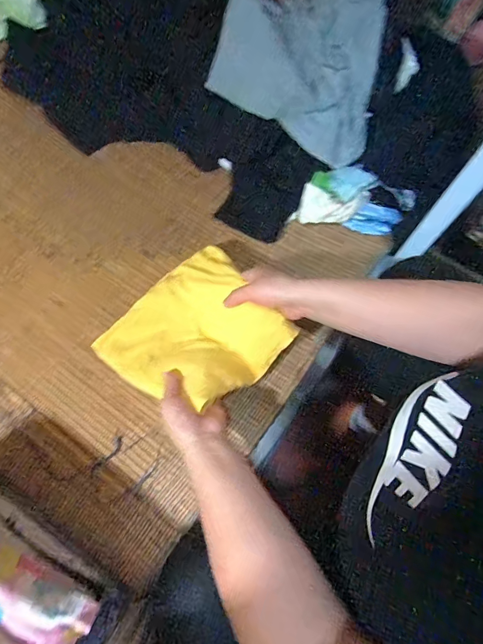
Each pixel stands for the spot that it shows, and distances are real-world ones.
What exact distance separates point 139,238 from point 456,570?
0.57 m

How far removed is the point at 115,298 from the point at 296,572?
1.433 feet

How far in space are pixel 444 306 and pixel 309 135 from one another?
0.30m

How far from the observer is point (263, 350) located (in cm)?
48.7

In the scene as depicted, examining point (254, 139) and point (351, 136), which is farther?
point (254, 139)

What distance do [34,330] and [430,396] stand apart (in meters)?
0.52

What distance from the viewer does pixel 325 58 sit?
1.588ft

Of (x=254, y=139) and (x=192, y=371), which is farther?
(x=254, y=139)

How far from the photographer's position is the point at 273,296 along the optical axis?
447 mm

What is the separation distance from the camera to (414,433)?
11.28 inches

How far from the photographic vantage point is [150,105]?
0.65 metres

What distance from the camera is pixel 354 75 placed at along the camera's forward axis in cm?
49.5

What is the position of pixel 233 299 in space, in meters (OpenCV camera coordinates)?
(-0.011, -0.029, 0.489)

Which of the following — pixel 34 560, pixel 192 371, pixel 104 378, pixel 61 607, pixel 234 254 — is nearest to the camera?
pixel 61 607

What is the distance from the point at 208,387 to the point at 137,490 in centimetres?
16.1

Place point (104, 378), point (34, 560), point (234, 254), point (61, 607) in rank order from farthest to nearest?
point (234, 254) → point (104, 378) → point (34, 560) → point (61, 607)

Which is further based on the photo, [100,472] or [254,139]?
[254,139]

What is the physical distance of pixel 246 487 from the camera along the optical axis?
357 mm

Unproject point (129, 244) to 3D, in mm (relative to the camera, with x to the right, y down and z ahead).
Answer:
(-182, -126, 615)

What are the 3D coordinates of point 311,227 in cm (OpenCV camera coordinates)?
(11.1, -15.0, 60.4)

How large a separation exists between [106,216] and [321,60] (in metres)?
0.39

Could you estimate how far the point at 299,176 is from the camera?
589mm

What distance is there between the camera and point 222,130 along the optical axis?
1.986 feet
